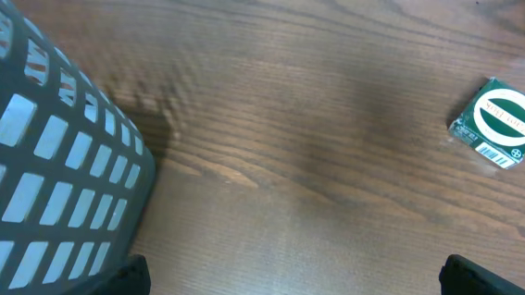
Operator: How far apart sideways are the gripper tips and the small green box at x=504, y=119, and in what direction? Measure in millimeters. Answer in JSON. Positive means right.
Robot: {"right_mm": 194}
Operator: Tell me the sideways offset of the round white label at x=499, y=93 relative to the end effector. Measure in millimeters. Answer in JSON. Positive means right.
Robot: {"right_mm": 195}
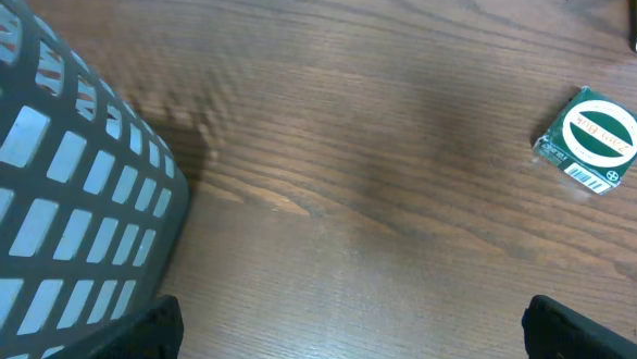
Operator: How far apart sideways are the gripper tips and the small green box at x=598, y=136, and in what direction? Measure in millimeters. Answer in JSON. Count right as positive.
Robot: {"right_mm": 195}
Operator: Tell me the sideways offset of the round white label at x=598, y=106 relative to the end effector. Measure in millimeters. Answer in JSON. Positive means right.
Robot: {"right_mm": 199}
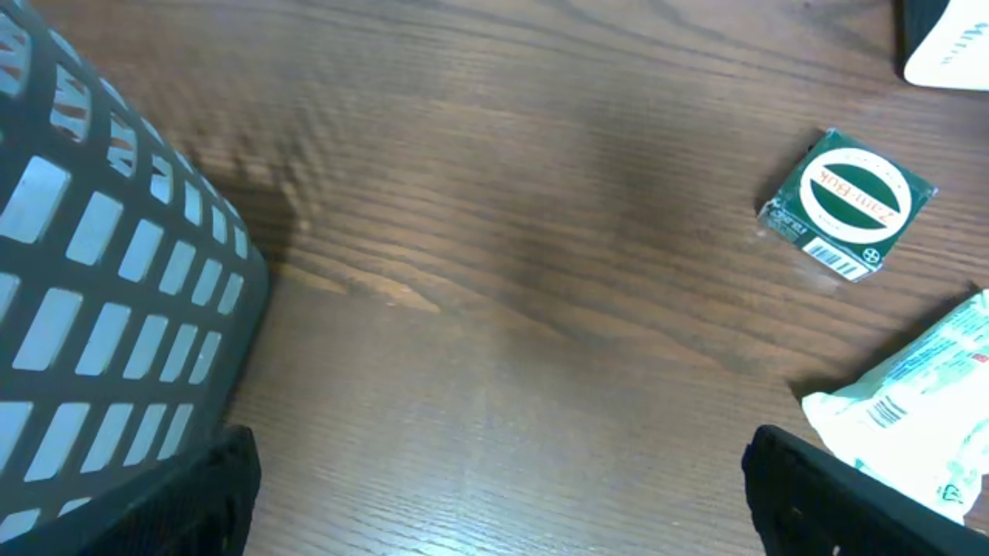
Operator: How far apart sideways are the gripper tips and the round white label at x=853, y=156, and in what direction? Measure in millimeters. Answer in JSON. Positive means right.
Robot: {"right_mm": 200}
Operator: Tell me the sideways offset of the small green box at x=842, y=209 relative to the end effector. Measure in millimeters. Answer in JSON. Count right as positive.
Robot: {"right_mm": 189}
